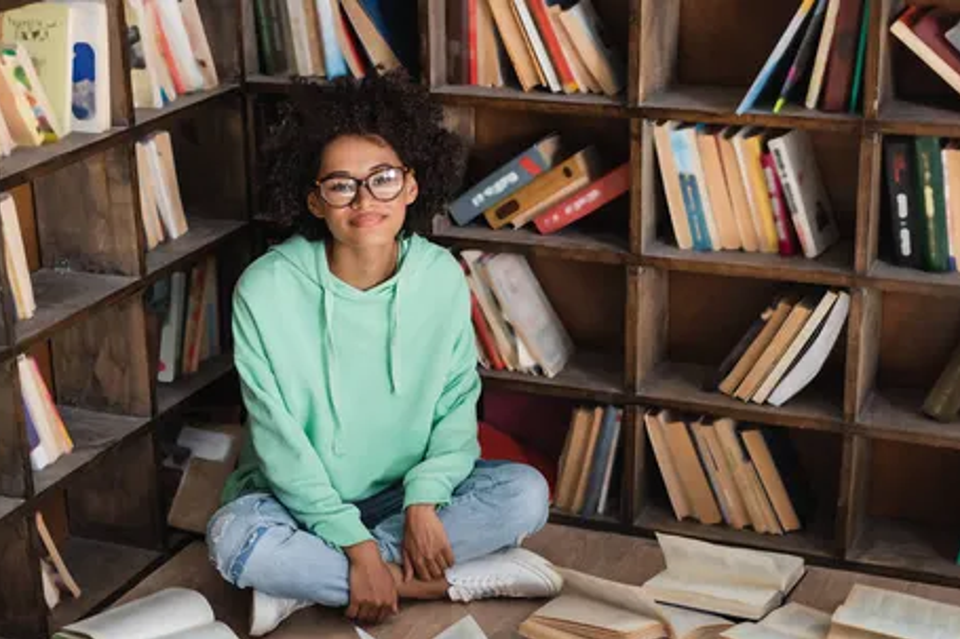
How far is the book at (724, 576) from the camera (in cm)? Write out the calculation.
Edge pixels: (658, 544), (805, 570)
Real size ≈ 26.1 cm
Size in the image = √((805 − 658)² + (570 − 544)²) = 149 px
Focal length ≈ 1720 px
Depth = focal length × real size / size in the image = 1720 × 26.1 / 149 = 301.3 cm
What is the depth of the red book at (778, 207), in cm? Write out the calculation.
Edge pixels: (765, 145), (786, 255)
Real size ≈ 20.7 cm
Size in the image = √((786 − 765)² + (255 − 145)²) = 112 px
Depth = focal length × real size / size in the image = 1720 × 20.7 / 112 = 317.9 cm
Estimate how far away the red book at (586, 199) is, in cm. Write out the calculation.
Edge pixels: (535, 230), (629, 176)
Real size ≈ 21.1 cm
Size in the image = √((629 − 535)² + (230 − 176)²) = 108 px
Depth = focal length × real size / size in the image = 1720 × 21.1 / 108 = 336.0 cm
